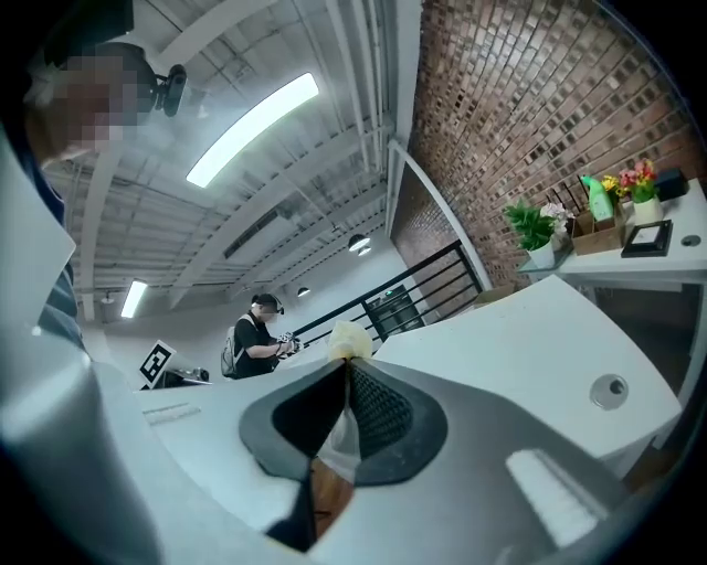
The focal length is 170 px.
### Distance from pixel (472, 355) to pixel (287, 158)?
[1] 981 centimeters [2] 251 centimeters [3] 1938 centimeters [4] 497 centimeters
2

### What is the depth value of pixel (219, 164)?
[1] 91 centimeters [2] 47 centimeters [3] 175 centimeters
1

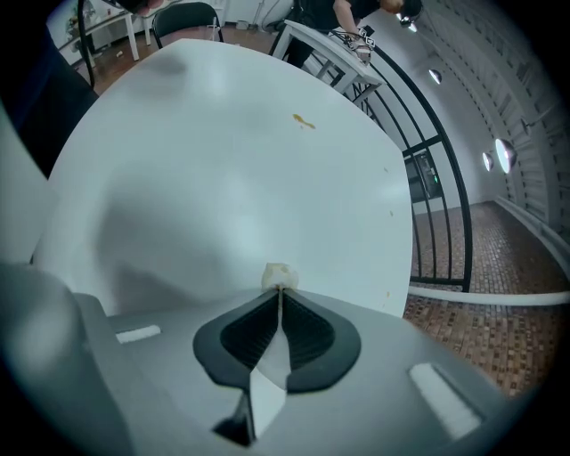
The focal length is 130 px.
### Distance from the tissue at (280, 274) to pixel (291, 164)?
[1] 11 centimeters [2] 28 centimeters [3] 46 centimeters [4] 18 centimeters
1

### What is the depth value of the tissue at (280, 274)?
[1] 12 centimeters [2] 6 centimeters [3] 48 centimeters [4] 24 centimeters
1

